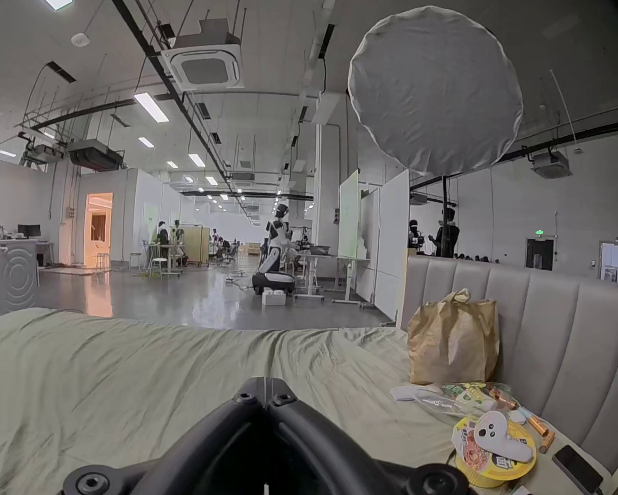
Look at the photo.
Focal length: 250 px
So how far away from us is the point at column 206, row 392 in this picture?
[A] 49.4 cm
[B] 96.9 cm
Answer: [A]
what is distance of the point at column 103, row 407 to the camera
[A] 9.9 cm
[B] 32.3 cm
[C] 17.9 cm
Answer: [B]
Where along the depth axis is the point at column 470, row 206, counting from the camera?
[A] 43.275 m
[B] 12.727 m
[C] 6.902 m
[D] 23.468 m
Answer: [C]
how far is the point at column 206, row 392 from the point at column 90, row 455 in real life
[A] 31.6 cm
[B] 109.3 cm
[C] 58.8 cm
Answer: [A]
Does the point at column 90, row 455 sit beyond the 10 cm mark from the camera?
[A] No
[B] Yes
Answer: [B]
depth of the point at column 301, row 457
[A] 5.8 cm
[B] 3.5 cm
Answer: [A]
